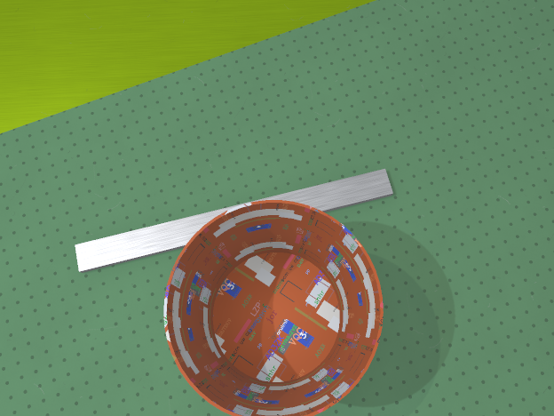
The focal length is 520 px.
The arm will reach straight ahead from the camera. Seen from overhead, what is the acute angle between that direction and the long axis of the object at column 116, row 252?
Around 79°

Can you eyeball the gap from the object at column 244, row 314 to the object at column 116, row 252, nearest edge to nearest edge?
Around 16 mm

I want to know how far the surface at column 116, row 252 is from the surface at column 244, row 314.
Around 97 mm

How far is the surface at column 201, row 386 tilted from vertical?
Around 7°

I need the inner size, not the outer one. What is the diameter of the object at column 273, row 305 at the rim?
Around 106 mm

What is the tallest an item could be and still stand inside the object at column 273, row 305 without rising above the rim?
Around 90 mm

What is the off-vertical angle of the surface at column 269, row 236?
Around 7°

